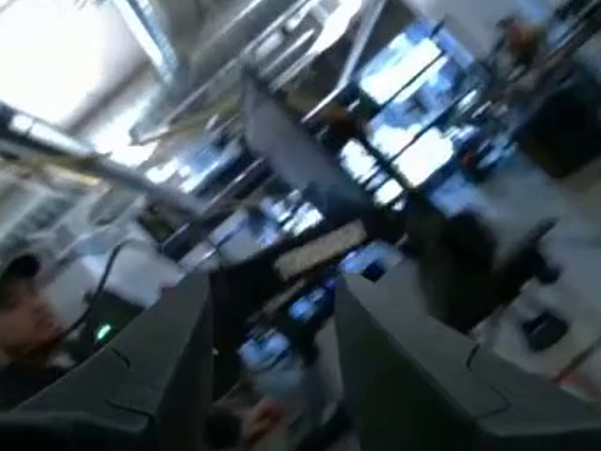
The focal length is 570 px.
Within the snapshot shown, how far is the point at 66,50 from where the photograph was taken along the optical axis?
3496mm

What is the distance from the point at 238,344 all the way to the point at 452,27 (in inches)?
210.49

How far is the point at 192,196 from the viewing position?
5.444 metres

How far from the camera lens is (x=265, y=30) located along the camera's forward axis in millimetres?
5052

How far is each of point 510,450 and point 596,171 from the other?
16.240ft

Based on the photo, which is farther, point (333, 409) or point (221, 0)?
point (221, 0)

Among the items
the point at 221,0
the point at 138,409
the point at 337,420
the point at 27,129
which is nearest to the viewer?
the point at 138,409

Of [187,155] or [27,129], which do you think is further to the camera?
[187,155]

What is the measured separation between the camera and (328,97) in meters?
5.647

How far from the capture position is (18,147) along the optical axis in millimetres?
2561

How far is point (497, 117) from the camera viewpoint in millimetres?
5186

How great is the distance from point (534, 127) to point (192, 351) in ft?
17.243

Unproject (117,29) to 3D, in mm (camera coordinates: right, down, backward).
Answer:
(-1271, -1361, -3780)

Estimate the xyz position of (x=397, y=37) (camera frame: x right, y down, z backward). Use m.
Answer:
(0.891, -1.771, -5.483)

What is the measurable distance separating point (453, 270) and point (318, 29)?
5.247 m

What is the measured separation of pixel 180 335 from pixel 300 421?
1.171 meters

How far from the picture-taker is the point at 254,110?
3.767 feet

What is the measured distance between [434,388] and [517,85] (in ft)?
17.924

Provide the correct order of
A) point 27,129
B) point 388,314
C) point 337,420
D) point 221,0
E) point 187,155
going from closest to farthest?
point 388,314 < point 337,420 < point 27,129 < point 221,0 < point 187,155

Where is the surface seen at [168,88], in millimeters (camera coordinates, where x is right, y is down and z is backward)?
(-1130, -1160, -4726)

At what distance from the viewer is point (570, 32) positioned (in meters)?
4.754

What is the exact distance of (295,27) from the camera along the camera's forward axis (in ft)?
17.842

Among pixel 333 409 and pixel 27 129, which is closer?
pixel 333 409
